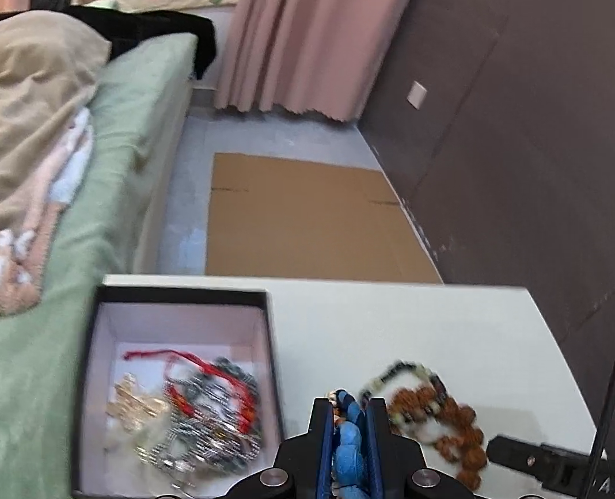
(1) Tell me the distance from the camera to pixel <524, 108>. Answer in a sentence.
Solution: Its depth is about 74.2 centimetres.
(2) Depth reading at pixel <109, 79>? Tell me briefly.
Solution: Somewhere near 57.7 centimetres.
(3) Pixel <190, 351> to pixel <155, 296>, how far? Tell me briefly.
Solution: Close to 5.1 centimetres.
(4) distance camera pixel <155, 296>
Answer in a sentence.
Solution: I'd estimate 19.0 centimetres.
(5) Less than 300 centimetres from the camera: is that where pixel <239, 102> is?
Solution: Yep.
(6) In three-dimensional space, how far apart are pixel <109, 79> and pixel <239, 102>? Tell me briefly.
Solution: Around 92.1 centimetres.
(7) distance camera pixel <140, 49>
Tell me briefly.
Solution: Roughly 76.2 centimetres.
